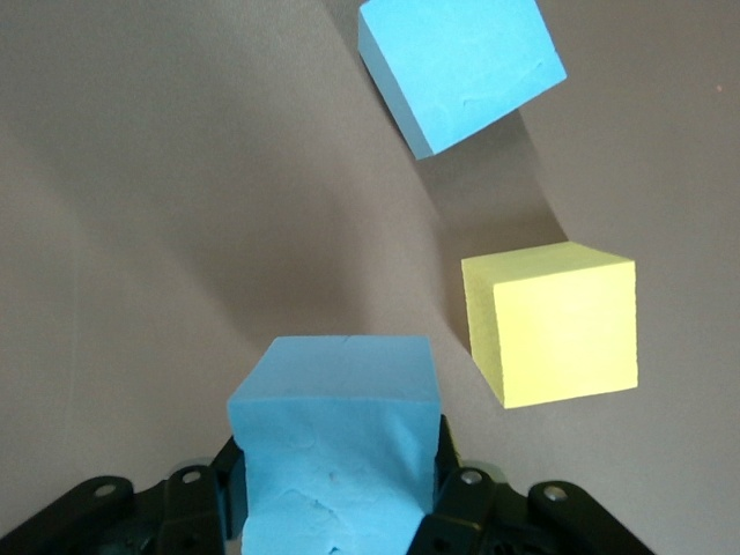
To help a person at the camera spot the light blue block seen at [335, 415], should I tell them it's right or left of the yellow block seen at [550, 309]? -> left
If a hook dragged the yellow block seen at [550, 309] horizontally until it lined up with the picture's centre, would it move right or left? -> left
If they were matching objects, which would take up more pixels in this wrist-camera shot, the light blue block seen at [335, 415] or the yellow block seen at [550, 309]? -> the light blue block
